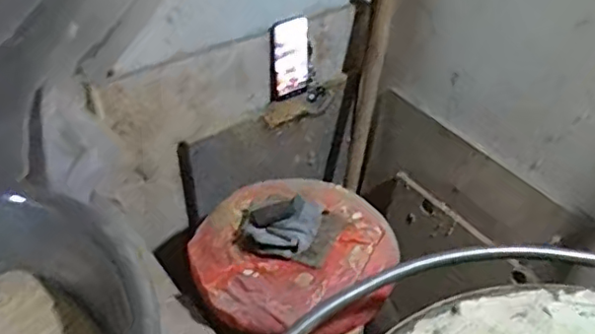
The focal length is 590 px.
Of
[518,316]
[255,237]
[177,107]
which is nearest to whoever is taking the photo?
[518,316]

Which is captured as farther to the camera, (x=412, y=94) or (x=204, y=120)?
(x=412, y=94)

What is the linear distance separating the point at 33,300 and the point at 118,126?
311mm

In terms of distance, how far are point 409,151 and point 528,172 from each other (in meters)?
0.270

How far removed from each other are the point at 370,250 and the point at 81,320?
0.436m

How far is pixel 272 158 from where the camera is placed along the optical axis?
1.220m

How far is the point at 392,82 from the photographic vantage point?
4.158 feet

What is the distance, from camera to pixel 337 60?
1.232 metres

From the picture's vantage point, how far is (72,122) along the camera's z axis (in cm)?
88.7

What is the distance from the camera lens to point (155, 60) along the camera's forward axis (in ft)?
3.199

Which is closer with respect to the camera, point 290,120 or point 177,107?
point 177,107

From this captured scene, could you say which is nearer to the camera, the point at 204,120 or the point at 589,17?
the point at 589,17

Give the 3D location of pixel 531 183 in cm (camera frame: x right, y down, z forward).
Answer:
(43.4, 3.1, 108.6)

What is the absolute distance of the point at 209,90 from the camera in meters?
1.073

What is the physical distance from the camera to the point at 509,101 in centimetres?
107.6

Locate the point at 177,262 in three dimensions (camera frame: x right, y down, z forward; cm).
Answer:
(-24.1, 19.2, 118.2)

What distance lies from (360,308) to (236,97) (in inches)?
18.59

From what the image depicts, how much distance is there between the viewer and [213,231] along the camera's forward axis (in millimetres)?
949

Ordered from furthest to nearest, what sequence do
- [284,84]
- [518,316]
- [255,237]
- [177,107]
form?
[284,84] → [177,107] → [255,237] → [518,316]

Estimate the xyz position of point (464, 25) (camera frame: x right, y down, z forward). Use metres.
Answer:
(0.311, -0.265, 1.098)

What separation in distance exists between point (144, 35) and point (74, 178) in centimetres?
24.7

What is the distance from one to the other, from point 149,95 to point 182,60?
8.1 cm

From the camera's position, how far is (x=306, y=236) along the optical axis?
89.3 cm
